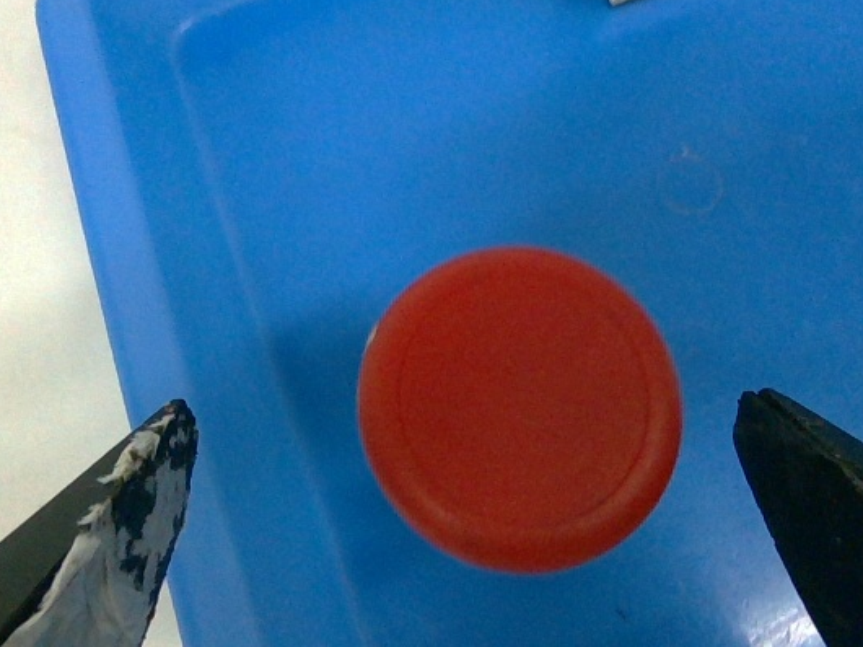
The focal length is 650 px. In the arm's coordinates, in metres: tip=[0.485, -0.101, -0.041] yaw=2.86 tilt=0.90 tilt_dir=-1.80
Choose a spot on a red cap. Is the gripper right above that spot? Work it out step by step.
Red cap: at (518, 403)
Spot straight below the gripper: (472, 413)
Gap right in the image ≈ 0.006 m
Gap up in the image ≈ -0.002 m
Image right, in the arm's axes = (cos(yaw), sin(yaw)) = (cos(2.86), sin(2.86)) = (-0.961, 0.278)
Image up, in the arm's axes = (-sin(yaw), cos(yaw)) = (-0.278, -0.961)
Move = gap right × image right + gap up × image up = 0.006 × (-0.961, 0.278) + (-0.002) × (-0.278, -0.961) = (-0.005, 0.004) m
Target = tip + move = (0.485, -0.101) + (-0.005, 0.004) = (0.480, -0.097) m
Distance to move = √((-0.005)² + 0.004²) = 0.006 m
Lined up (within 0.02 m)? 0.006 < 0.02, so yes
